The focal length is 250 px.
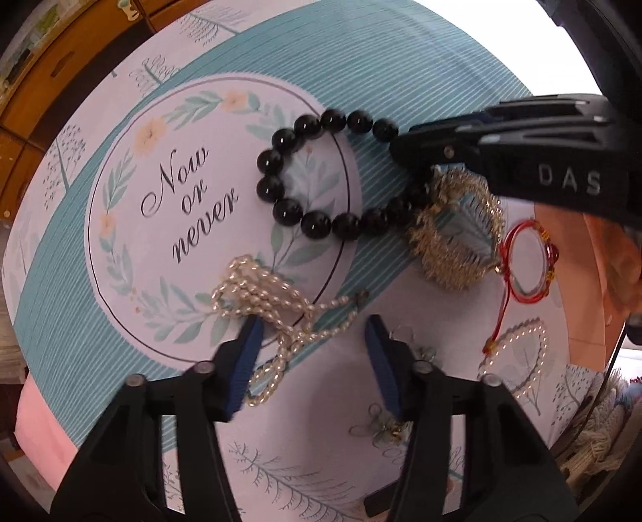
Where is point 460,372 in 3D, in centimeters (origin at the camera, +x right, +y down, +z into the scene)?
(10.2, 8.4, 13.5)

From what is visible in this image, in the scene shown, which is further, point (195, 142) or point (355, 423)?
point (195, 142)

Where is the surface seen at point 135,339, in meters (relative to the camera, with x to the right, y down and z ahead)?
(-0.130, 0.063, 0.136)

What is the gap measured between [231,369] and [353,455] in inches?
4.99

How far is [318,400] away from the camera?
0.133 m

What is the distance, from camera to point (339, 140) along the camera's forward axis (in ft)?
0.494

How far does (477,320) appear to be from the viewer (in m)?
0.139

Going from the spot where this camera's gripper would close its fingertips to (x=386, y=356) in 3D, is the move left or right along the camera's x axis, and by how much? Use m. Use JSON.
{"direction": "right", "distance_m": 0.027}

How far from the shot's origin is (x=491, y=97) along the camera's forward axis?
0.163m

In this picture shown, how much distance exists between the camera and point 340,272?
0.143 metres

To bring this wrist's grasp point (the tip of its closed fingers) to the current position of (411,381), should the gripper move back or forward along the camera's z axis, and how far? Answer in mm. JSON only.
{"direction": "back", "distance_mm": 62}

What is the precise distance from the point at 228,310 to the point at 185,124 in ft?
0.469

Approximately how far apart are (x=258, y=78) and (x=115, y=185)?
147 millimetres

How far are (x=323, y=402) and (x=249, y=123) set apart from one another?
193 mm

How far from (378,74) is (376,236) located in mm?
140

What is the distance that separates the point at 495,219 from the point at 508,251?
31 millimetres

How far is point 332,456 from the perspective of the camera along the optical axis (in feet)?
0.420

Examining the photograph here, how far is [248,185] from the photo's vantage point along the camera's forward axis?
0.148 metres

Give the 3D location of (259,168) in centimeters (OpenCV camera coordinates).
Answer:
(-3.3, -5.0, 13.9)

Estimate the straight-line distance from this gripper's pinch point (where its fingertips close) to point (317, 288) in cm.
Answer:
1.8

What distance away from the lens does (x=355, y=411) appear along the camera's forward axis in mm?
132

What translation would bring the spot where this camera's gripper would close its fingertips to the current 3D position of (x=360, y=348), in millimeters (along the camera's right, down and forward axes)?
(27, 23, 7)

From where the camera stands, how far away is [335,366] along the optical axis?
0.136m

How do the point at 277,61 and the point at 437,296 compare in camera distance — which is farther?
the point at 277,61
